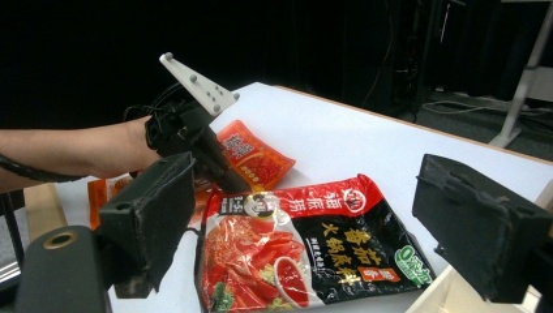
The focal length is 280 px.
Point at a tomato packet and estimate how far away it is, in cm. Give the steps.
Location: (305, 247)
Edges: (198, 257), (407, 232)
Size in pixels = sqrt((407 - 198)**2 + (257 - 232)**2) = 210 px
Physical size ~ 19.5 cm
Depth = focal length * physical size / size in pixels = 280 * 19.5 / 210 = 26.0 cm
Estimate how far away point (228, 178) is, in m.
0.329
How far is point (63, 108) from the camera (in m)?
1.026
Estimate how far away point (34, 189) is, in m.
0.473
